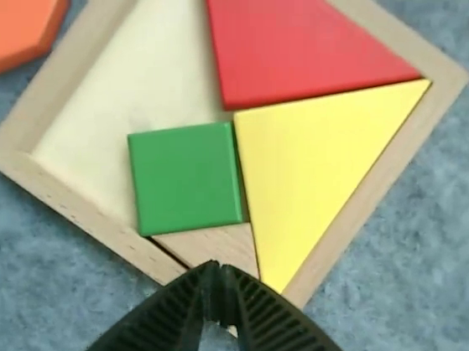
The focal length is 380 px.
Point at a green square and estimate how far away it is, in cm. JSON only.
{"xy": [184, 167], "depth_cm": 12.6}
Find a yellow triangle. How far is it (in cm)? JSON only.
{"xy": [307, 151], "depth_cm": 12.8}
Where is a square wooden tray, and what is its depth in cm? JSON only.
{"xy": [130, 69], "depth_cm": 13.1}
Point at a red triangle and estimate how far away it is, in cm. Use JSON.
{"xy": [283, 50], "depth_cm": 12.7}
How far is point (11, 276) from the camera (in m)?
0.135
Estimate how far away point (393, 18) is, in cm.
12.8
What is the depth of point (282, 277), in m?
0.128
